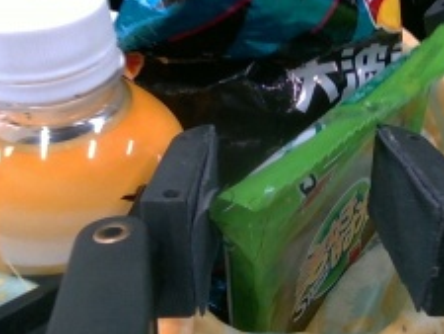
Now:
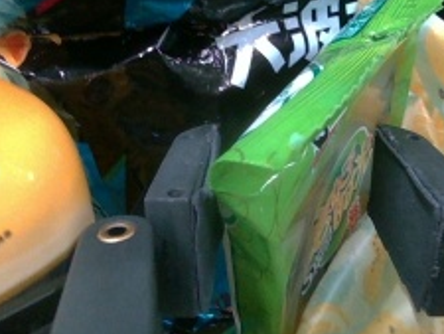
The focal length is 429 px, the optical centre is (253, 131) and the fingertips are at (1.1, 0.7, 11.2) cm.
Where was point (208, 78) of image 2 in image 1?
[279, 101]
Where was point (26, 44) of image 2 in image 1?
[140, 62]
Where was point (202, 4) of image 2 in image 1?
[287, 47]
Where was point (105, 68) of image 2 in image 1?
[202, 86]
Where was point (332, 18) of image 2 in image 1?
[379, 63]
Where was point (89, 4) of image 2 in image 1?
[205, 40]
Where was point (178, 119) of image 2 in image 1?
[246, 131]
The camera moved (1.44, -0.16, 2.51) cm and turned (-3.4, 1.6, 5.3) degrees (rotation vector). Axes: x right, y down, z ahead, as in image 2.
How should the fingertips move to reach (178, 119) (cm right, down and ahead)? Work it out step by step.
In image 1: (246, 131)
Lens distortion: small
Without the rotation = (246, 131) rotated by (3.4, -1.6, -5.3) degrees = (233, 107)
Shift in x = 233 − 178 = 55 px
Pixels from centre = 233 − 253 = -20 px
Depth = (focal length × move right − pixels from centre × move ahead) ÷ shift = (429 × 1.44 − (-20) × 2.51) ÷ 55 = (617.76 − (-50.2)) ÷ 55 = 667.96 ÷ 55 = 12.1 cm
Right of the camera = (x − centre x) × depth ÷ focal length = (178 − 253) × 12.1 ÷ 429 = -2.1 cm
Down from the camera = (y − centre y) × depth ÷ focal length = (119 − 131) × 12.1 ÷ 429 = -0.3 cm
From the fingertips = (right, down, depth) − fingertips = (-2.1, -0.3, 12.1) − (1.1, 0.7, 11.2) = (-3.2, -1.0, 0.9) cm
Between the fingers? maybe
